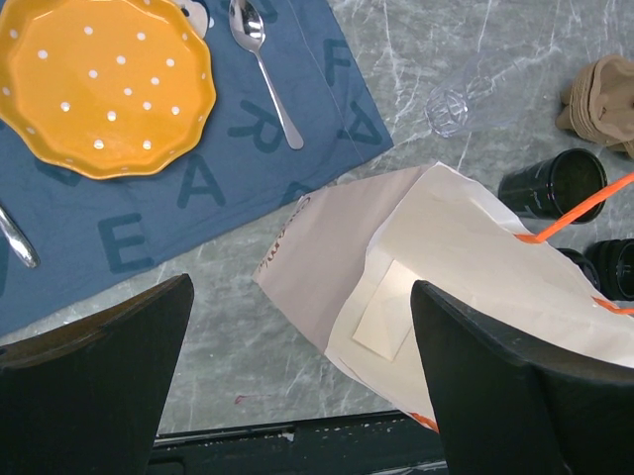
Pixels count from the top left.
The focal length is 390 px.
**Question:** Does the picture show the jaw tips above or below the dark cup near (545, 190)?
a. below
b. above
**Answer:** a

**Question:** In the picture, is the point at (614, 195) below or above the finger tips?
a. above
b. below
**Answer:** a

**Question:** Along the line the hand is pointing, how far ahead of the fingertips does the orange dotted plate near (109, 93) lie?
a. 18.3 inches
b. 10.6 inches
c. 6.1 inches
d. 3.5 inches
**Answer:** b

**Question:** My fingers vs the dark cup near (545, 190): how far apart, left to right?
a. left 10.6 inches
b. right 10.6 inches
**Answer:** b

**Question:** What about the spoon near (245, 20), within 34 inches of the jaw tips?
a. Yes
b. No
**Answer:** a

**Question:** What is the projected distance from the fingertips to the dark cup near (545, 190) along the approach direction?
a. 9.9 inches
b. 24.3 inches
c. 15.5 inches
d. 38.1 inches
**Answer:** a

